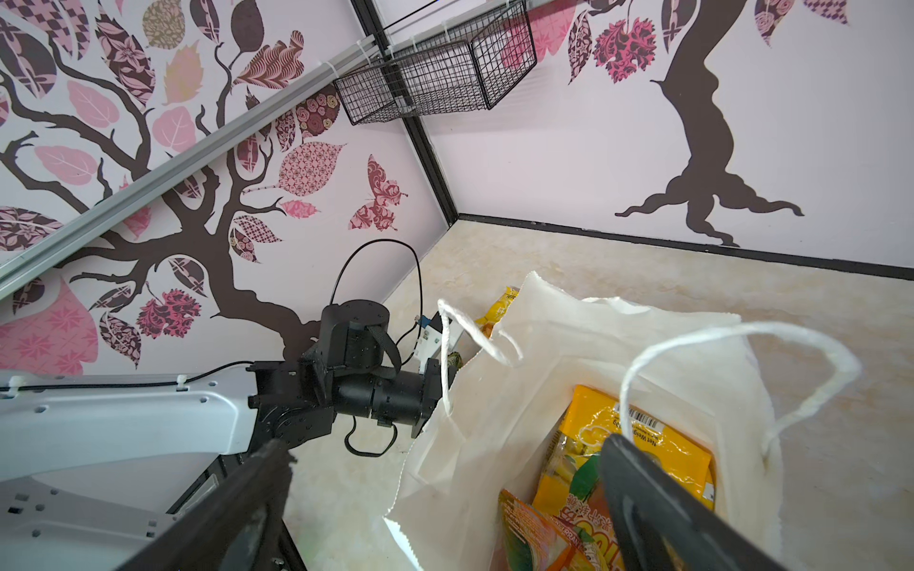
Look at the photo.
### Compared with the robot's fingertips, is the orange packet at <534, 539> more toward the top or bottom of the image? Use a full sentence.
The orange packet at <534, 539> is closer to the bottom edge than the robot's fingertips.

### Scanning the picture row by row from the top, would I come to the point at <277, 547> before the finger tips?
No.

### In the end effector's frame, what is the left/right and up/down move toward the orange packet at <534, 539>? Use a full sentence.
To face the orange packet at <534, 539> head-on, the hand should translate 88 millimetres right and 262 millimetres down.

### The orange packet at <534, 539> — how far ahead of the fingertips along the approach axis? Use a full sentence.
For the fingertips to be even with the orange packet at <534, 539>, the arm must advance 101 millimetres.

